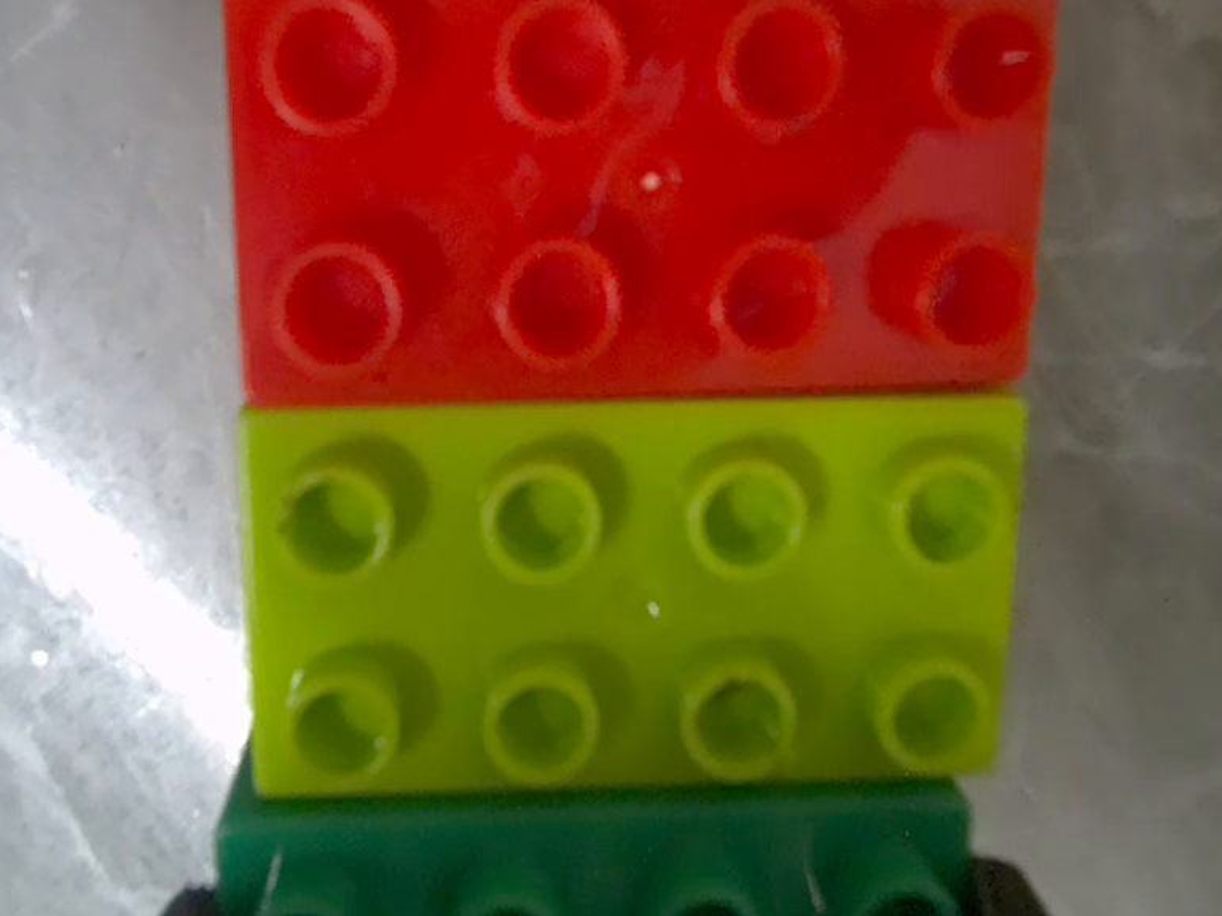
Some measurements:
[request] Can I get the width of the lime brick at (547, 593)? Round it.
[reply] Around 3cm, I'd say.
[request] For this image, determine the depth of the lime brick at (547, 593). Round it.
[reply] It's roughly 9cm from the lens.
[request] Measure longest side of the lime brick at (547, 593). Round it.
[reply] Somewhere around 6cm.
